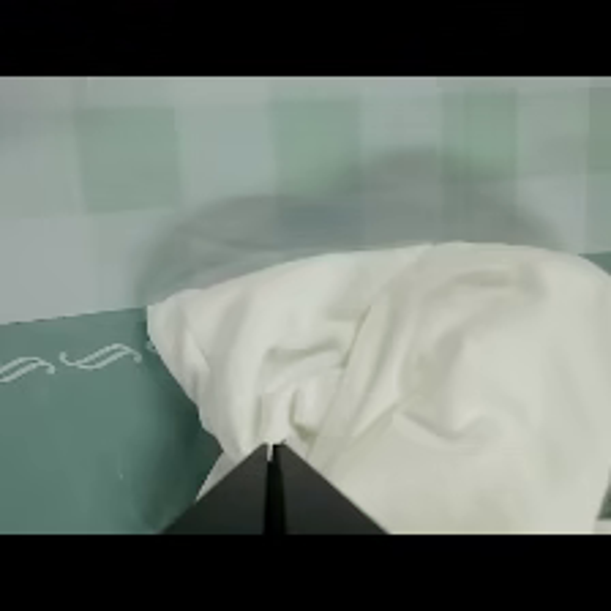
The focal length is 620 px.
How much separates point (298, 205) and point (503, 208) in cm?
11.2

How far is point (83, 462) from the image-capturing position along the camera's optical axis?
0.28 metres

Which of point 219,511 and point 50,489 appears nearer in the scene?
point 219,511

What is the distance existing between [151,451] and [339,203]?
0.480 ft

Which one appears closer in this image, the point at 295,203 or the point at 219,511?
the point at 219,511

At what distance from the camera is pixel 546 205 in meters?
0.33

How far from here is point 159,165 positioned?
270mm

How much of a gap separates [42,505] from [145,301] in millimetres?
103

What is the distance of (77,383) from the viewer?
0.901 ft

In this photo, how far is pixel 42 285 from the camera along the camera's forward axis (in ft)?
0.87

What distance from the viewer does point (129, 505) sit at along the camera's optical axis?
29.2cm

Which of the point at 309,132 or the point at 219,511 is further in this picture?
the point at 309,132

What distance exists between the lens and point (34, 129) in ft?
0.83

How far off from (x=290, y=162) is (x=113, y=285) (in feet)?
0.32

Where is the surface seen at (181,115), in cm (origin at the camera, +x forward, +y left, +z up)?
(27.0, 3.6, 9.6)

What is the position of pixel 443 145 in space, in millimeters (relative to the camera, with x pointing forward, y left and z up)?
(307, -87, 95)

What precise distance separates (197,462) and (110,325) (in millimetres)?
77

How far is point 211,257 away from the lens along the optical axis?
0.28 metres

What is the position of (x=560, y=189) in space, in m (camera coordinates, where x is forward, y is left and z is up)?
(0.331, -0.156, 0.079)

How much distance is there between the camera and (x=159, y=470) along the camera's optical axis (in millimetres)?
292

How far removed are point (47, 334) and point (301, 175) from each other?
0.13 meters
